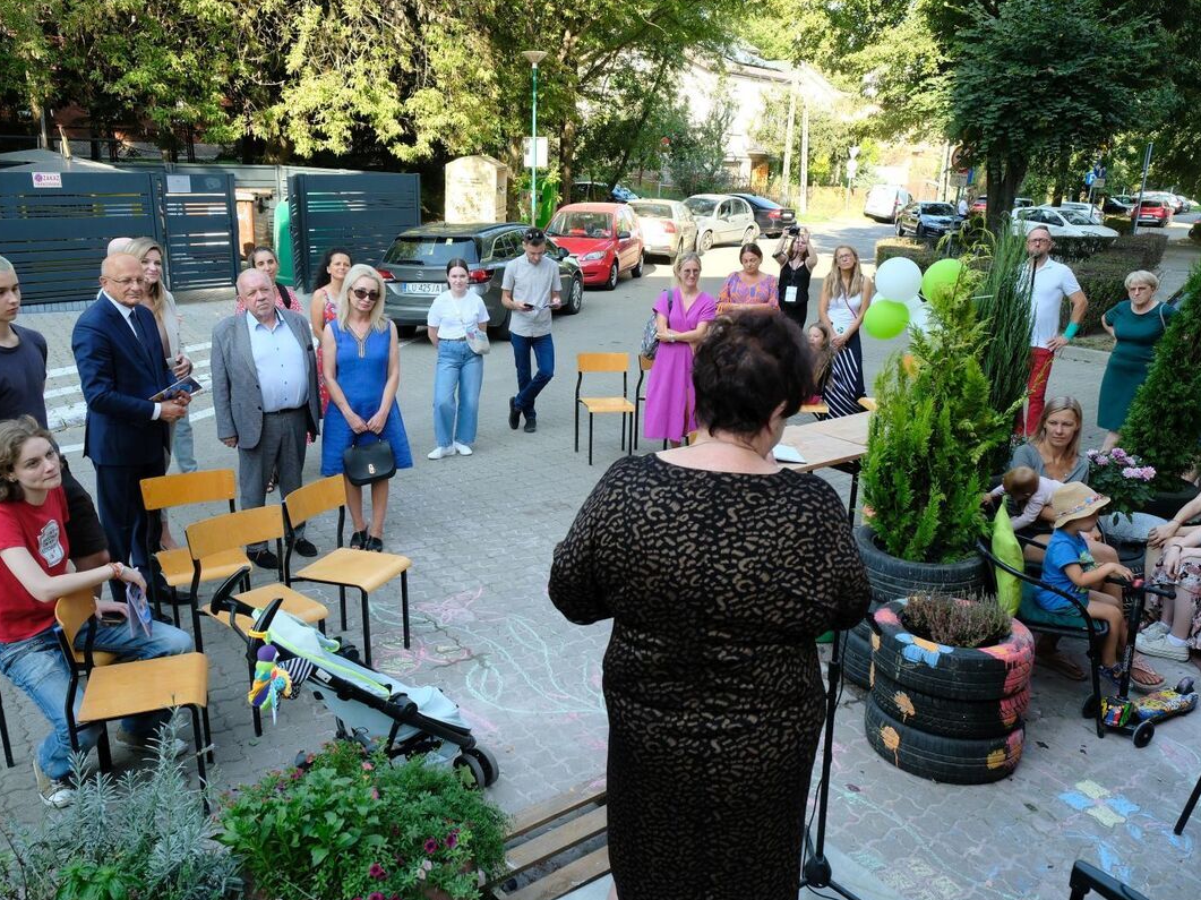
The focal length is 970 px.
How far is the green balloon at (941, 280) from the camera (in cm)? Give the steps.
Opposite edges: (921, 292), (961, 263)
Physical size ~ 28.9 cm
Apparent size = sqrt((961 - 921)**2 + (292 - 263)**2) = 49 px
Depth = focal length * physical size / apparent size = 970 * 28.9 / 49 = 572.1 cm
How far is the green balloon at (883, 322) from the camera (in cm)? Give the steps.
Opposite edges: (862, 319), (910, 319)
Physical size ~ 33.1 cm
Apparent size = 910 - 862 = 48 px
Depth = focal length * physical size / apparent size = 970 * 33.1 / 48 = 668.9 cm
